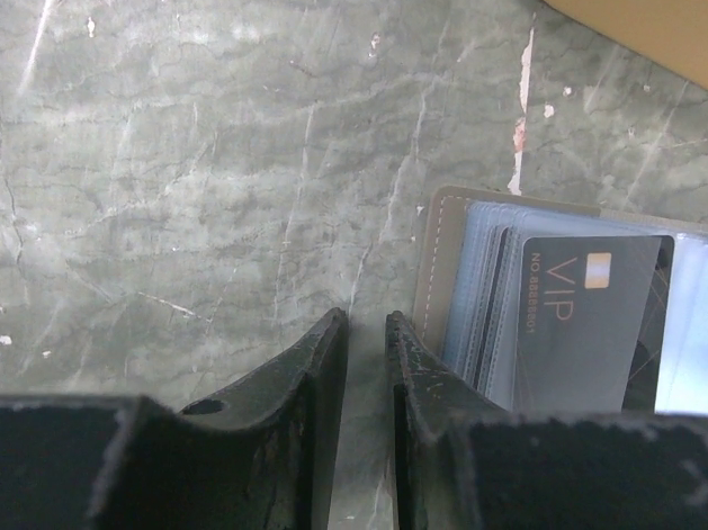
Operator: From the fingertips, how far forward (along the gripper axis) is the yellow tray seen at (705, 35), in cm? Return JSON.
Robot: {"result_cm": 4.7}
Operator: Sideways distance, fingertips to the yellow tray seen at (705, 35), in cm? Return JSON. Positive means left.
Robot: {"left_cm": -9.1}
